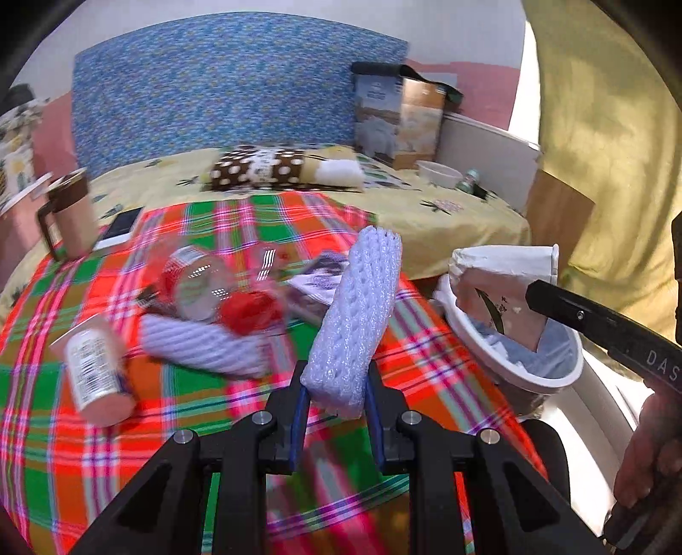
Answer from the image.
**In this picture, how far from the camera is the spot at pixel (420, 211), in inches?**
28.7 in.

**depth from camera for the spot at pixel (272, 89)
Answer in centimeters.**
100.2 cm.

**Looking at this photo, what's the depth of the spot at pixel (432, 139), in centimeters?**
114.1 cm.

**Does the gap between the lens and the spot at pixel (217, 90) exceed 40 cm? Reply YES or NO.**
YES.

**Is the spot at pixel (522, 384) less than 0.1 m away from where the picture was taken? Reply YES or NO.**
NO.

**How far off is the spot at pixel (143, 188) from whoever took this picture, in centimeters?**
68.6 cm.

